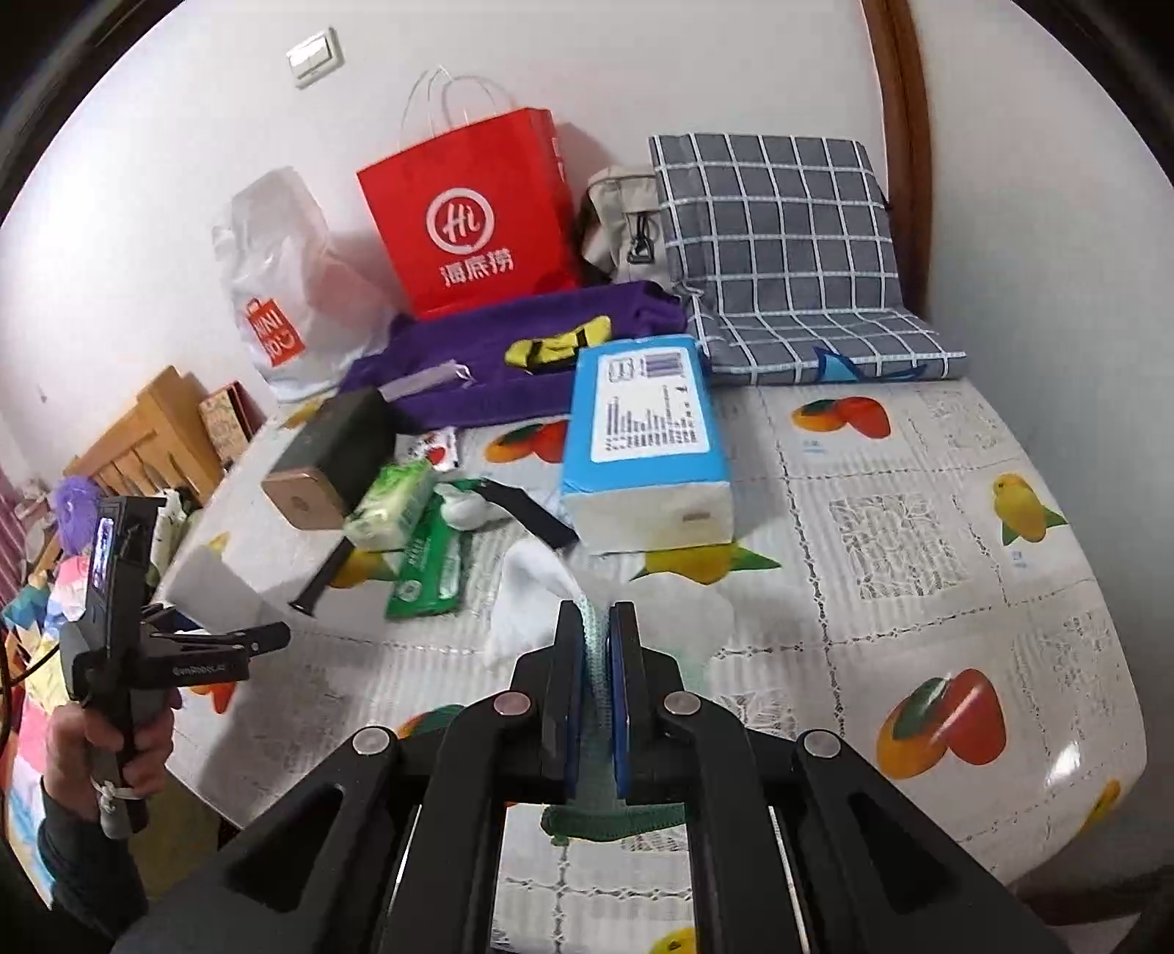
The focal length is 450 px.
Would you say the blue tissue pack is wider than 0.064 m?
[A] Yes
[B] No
A
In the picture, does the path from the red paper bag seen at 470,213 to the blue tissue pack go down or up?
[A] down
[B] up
A
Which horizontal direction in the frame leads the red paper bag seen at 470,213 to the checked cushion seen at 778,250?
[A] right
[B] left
A
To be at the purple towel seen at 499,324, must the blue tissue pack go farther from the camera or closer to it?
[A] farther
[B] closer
A
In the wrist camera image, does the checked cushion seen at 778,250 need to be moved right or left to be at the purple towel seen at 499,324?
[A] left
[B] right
A
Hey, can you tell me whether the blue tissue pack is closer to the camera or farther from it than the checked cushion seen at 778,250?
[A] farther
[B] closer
B
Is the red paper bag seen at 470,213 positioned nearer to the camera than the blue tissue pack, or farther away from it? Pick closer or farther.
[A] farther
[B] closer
A
